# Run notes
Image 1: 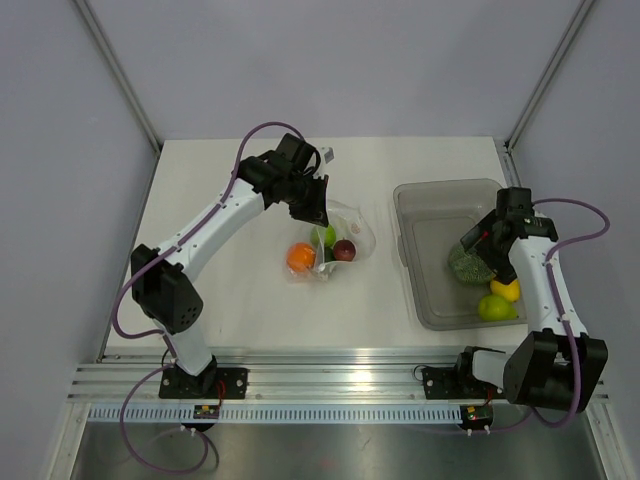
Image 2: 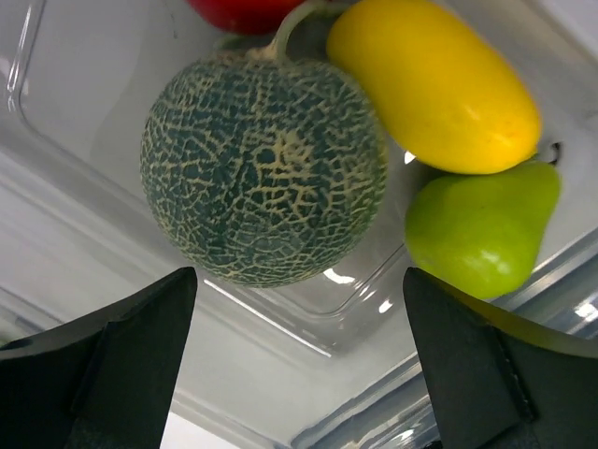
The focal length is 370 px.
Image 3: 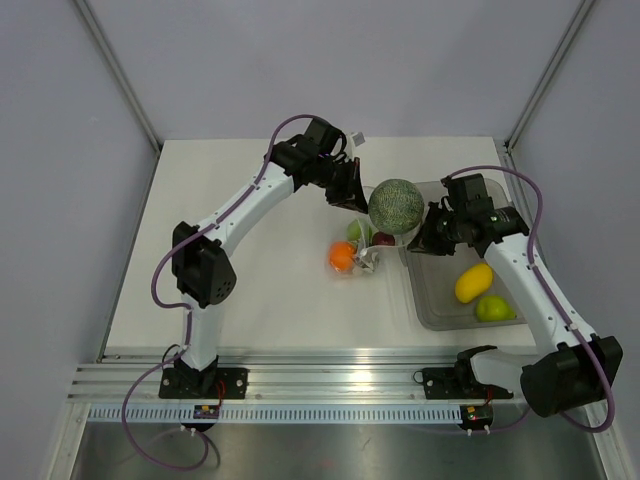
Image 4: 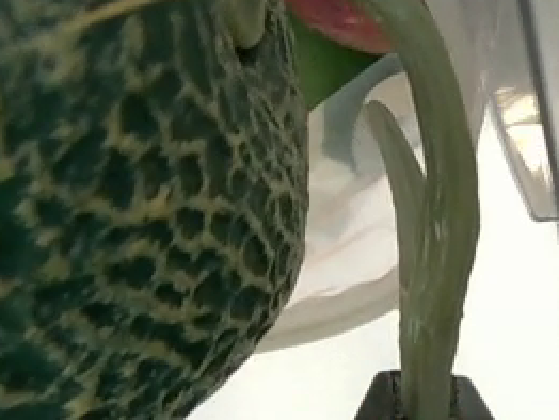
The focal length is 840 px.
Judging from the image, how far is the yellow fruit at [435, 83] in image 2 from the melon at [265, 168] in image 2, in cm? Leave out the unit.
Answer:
9.4
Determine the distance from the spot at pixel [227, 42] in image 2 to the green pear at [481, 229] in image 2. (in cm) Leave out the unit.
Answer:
18.0
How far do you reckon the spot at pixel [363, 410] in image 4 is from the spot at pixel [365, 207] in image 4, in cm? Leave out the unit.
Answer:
23.4
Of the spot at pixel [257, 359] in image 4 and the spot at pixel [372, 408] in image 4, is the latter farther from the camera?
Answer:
no
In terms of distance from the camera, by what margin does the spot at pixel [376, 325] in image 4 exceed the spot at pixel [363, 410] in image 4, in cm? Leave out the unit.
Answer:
25.0
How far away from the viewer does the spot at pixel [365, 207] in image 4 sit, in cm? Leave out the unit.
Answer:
35.1
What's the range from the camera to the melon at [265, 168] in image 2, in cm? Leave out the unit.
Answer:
13.4
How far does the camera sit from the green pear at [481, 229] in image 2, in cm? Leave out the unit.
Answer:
18.3
